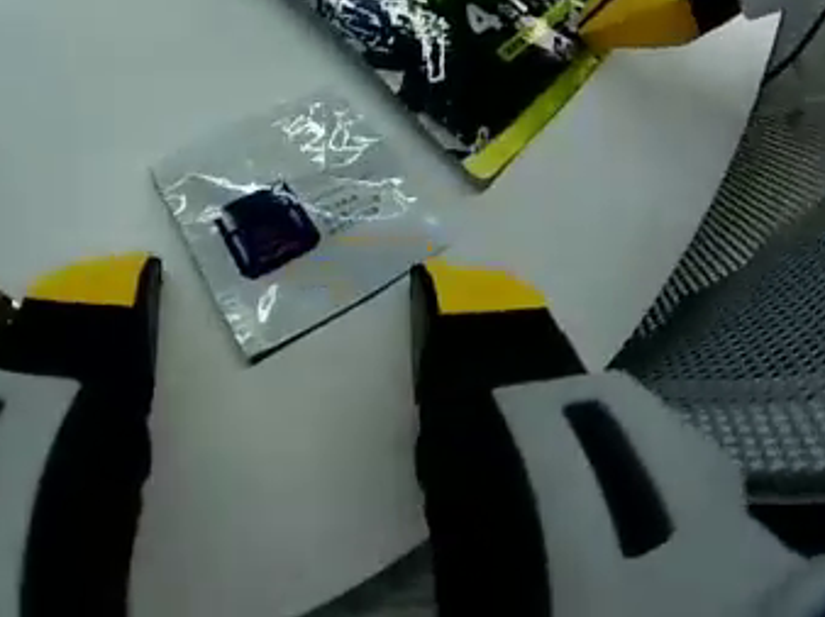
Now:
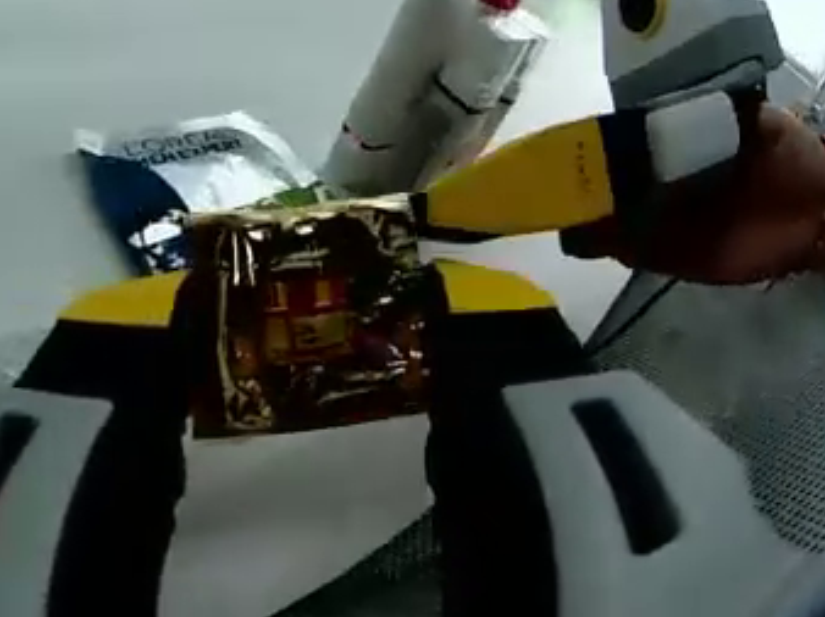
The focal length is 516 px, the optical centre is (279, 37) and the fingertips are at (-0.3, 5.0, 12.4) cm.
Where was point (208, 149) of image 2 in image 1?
out of view
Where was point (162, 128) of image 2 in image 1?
out of view
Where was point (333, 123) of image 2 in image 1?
out of view
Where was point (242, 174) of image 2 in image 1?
out of view
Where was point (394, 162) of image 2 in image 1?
out of view
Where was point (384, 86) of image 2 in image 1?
out of view
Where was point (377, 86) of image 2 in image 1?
out of view
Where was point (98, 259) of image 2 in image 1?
[270, 20]
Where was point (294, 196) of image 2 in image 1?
out of view
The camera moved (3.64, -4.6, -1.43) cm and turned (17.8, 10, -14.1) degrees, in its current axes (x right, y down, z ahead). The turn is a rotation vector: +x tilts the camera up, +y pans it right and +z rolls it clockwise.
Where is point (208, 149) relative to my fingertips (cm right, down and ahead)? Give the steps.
Match in image 1: out of view, so can't triangulate
Depth by eye ~ 26.6 cm
Right of the camera = (x - centre x) * depth / focal length = (208 - 279) * 26.6 / 516 = -3.7 cm
Down from the camera = (y - centre y) * depth / focal length = (149 - 37) * 26.6 / 516 = 5.8 cm
From the fingertips = (right, down, depth) - fingertips = (-3.7, 5.8, 26.6) - (-0.3, 5.0, 12.4) = (-3.4, 0.8, 14.2) cm
Between the fingers? no
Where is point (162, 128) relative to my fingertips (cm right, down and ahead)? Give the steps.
Match in image 1: out of view, so can't triangulate
Depth by eye ~ 27.4 cm
Right of the camera ~ -6.4 cm
Down from the camera ~ 4.9 cm
From the fingertips = (right, down, depth) - fingertips = (-6.4, 4.9, 27.4) - (-0.3, 5.0, 12.4) = (-6.1, -0.1, 15.0) cm
Between the fingers? no
